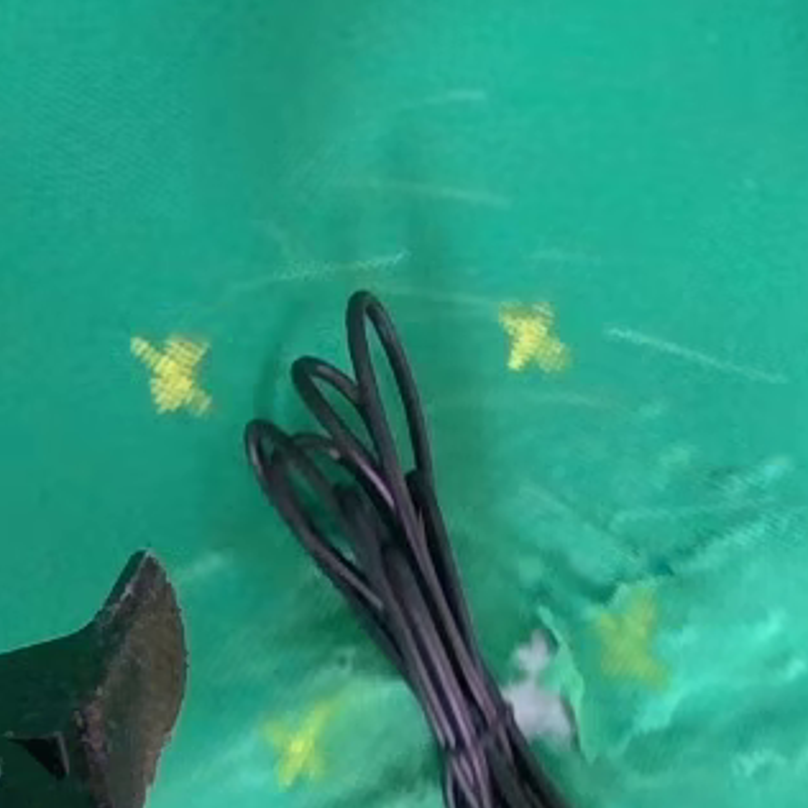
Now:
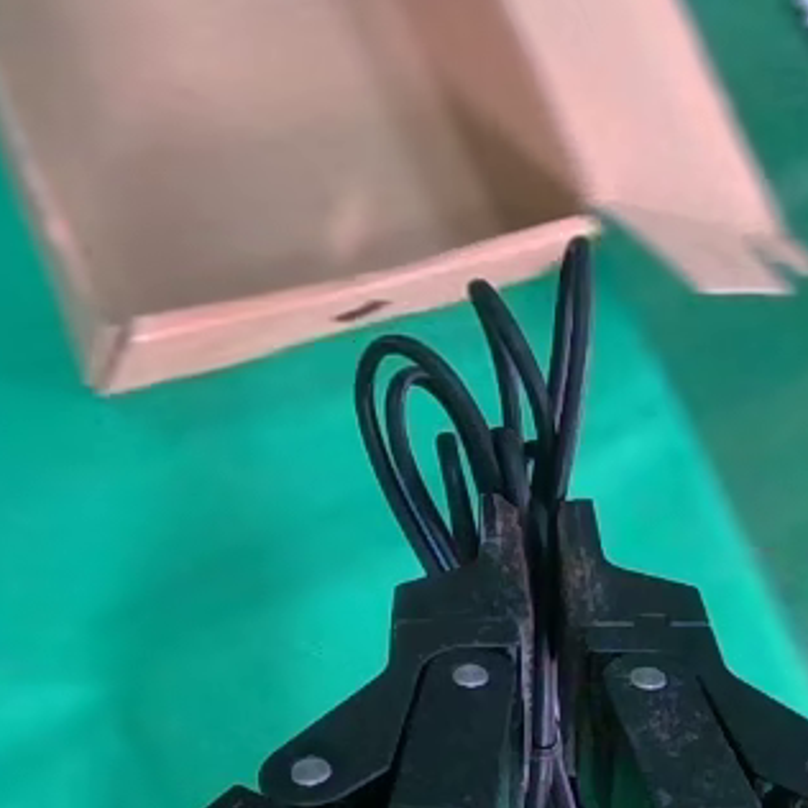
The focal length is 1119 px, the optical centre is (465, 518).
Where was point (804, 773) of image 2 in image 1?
on the gripper
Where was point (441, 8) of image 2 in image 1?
out of view
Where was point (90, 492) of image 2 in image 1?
out of view
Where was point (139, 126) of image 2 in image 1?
out of view
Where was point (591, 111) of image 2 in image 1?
out of view
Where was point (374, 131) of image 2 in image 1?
out of view
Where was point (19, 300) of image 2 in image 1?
out of view
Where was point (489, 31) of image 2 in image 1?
out of view
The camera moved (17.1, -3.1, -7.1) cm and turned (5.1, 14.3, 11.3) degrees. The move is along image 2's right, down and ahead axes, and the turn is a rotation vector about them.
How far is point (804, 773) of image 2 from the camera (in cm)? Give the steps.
In image 1: it moves with the camera, so can't triangulate
Estimated depth: about 10.1 cm
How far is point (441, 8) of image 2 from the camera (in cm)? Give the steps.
In image 1: out of view, so can't triangulate
Estimated depth: about 42.6 cm
